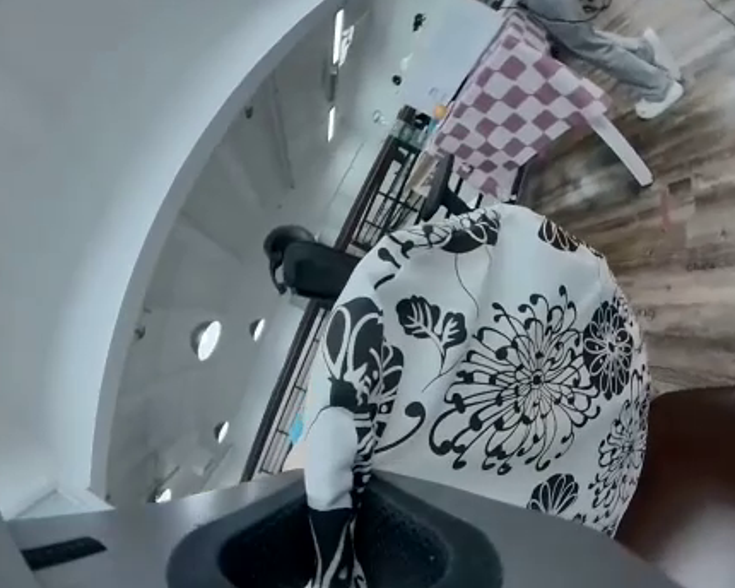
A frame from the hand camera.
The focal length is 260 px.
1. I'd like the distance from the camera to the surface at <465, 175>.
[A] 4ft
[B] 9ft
A
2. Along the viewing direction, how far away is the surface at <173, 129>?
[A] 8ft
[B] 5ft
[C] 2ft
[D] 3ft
B
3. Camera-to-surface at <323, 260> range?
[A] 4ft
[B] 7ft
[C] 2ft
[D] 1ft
C
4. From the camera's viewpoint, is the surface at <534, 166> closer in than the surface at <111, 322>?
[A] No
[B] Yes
A
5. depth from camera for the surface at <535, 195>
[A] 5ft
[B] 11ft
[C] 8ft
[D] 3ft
A
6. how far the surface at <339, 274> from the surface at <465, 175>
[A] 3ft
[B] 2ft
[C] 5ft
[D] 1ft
A
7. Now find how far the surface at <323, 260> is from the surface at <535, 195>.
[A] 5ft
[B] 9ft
A
